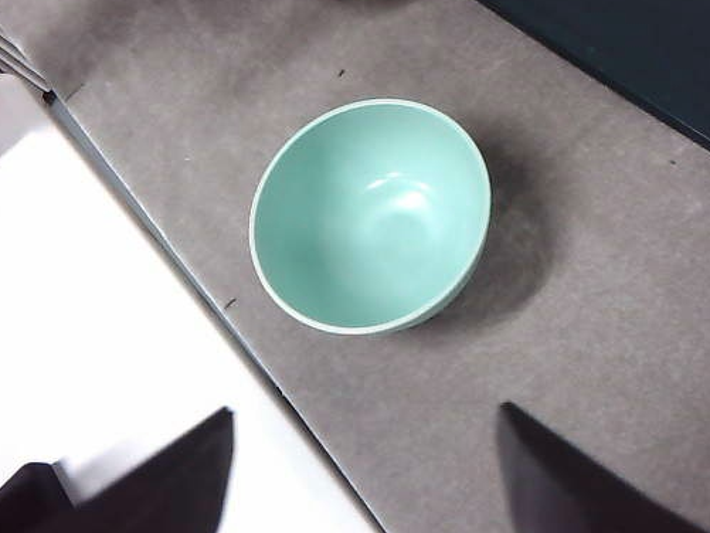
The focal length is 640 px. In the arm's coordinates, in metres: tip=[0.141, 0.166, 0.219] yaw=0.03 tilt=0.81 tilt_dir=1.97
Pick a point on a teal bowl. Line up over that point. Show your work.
Teal bowl: pixel (373, 202)
Where the gripper would land: (513, 484)
Error right in the picture: about -0.063 m
Error up in the picture: about 0.148 m
Picture right, in the arm's axes = (cos(yaw), sin(yaw)) = (cos(0.03), sin(0.03)) = (1.000, 0.030)
Picture up, in the arm's axes = (-sin(yaw), cos(yaw)) = (-0.030, 1.000)
Move = error right * picture right + error up * picture up = -0.063 * (1.000, 0.030) + 0.148 * (-0.030, 1.000) = (-0.067, 0.146) m
Goal = tip + move = (0.141, 0.166) + (-0.067, 0.146) = (0.074, 0.312) m
Distance to move = sqrt((-0.067)^2 + 0.146^2) = 0.161 m
Lined up before moving (within 0.02 m)? 0.161 >= 0.02, so no
